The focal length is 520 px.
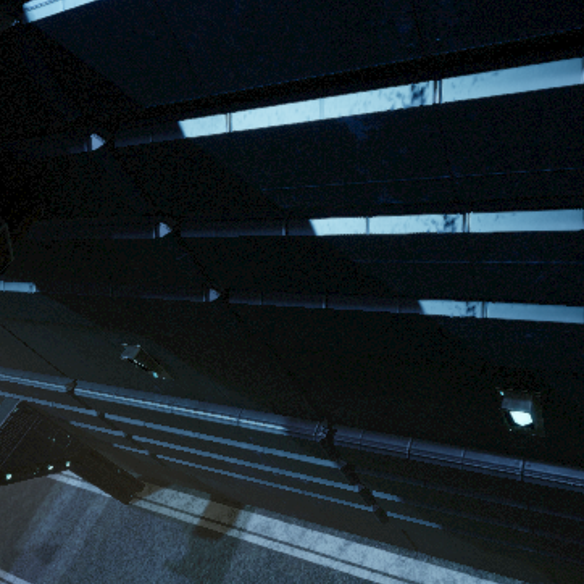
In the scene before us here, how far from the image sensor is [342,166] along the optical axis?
3.51 meters

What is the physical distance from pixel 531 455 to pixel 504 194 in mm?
4106

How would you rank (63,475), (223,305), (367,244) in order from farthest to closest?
(63,475) → (223,305) → (367,244)

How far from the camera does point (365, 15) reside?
2.70 metres

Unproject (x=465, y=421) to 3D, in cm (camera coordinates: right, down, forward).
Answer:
(208, 156, 589)

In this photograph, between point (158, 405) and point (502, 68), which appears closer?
point (502, 68)

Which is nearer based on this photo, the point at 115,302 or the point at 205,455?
the point at 115,302

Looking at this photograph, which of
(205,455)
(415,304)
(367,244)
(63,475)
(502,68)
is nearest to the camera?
(502,68)

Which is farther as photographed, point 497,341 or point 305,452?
point 305,452

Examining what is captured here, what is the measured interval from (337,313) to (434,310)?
97cm

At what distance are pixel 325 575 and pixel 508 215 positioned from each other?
1132 cm

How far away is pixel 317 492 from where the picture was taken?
9.86 metres

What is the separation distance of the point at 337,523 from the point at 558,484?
289 inches

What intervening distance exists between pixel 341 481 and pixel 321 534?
15.9ft

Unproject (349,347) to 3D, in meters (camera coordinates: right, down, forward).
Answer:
(0.61, 0.58, 5.25)

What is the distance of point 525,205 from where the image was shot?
327 centimetres

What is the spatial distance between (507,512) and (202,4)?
23.3ft

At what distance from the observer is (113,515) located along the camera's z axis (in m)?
15.9

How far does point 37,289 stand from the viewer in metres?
7.39

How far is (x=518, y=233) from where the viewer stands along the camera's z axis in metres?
3.28

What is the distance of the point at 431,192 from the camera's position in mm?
3343

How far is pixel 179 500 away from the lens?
15230 millimetres

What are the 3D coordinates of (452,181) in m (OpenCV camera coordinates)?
(1.02, -0.69, 3.21)
